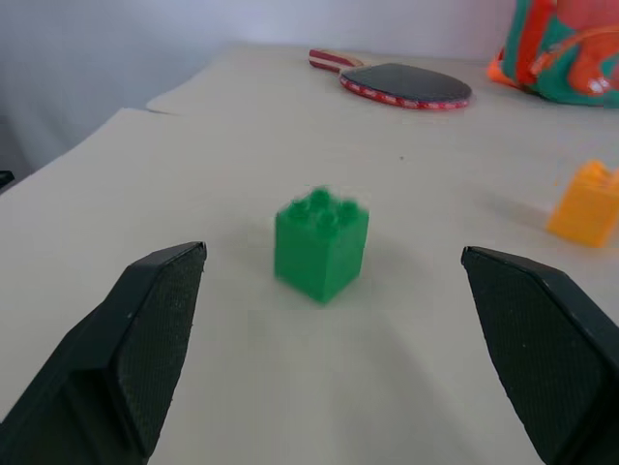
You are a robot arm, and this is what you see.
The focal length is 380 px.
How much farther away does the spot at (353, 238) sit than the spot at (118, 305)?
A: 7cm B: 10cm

B

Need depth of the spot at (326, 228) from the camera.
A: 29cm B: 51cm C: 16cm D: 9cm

C

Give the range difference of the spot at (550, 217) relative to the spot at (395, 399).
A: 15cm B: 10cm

B

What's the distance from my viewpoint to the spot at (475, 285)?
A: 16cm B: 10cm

B

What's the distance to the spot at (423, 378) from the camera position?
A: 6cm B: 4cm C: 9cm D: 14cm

D

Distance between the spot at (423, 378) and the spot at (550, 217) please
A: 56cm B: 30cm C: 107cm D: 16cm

D

